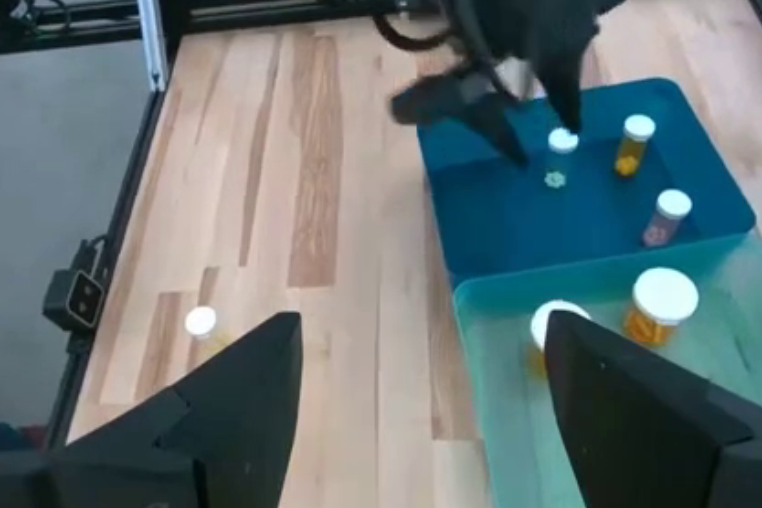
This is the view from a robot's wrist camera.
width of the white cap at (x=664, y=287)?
The span of the white cap at (x=664, y=287) from edge to edge is 0.046m.
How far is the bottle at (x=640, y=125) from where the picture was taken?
The bottle at (x=640, y=125) lies at roughly 0.549m from the camera.
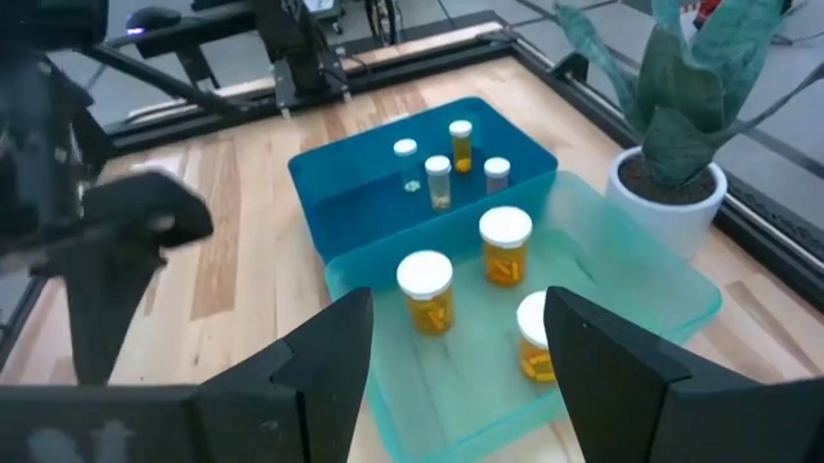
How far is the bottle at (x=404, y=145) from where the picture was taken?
The bottle at (x=404, y=145) lies at roughly 0.485m from the camera.
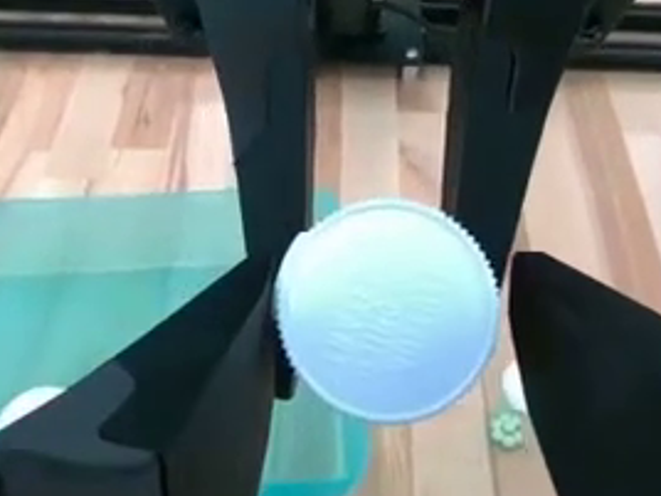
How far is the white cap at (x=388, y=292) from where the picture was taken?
The white cap at (x=388, y=292) lies at roughly 0.096m from the camera.
